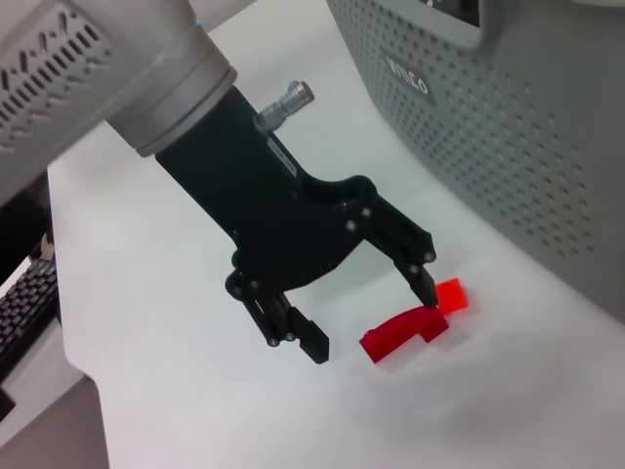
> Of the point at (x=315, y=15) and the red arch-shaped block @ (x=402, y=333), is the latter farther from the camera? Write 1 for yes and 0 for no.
0
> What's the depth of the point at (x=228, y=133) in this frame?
22.4 centimeters
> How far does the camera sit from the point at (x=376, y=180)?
43.3 centimeters
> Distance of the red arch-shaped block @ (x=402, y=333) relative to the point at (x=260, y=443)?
10.2 centimeters
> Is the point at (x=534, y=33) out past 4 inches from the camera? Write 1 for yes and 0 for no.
1
